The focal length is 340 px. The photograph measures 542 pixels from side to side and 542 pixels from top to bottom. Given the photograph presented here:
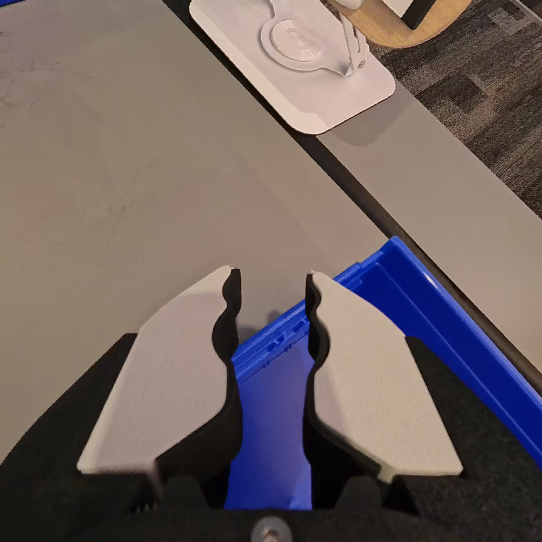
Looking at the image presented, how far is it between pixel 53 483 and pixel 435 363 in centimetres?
8.3

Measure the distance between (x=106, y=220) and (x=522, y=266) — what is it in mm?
420

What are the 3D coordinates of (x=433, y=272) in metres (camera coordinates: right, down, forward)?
(0.164, 0.004, 0.344)

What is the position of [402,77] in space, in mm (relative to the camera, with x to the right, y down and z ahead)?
(592, -850, 1617)

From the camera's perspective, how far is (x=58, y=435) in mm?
64

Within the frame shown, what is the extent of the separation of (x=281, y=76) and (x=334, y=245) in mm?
211

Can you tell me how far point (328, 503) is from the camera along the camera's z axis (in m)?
0.234

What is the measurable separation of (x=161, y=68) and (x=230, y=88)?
7.4cm

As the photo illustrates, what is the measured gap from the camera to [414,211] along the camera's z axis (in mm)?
371

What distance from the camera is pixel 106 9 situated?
0.404 meters

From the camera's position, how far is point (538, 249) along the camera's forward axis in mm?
382

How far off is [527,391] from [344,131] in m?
0.311

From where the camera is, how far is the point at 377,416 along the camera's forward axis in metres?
0.069

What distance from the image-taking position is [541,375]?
1.046 ft

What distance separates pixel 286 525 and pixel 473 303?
1.158 ft

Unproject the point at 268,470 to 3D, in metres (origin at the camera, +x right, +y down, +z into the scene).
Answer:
(-0.002, 0.151, 0.244)

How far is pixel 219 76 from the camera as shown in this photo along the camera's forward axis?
1.299ft

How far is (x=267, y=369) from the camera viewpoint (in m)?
0.274
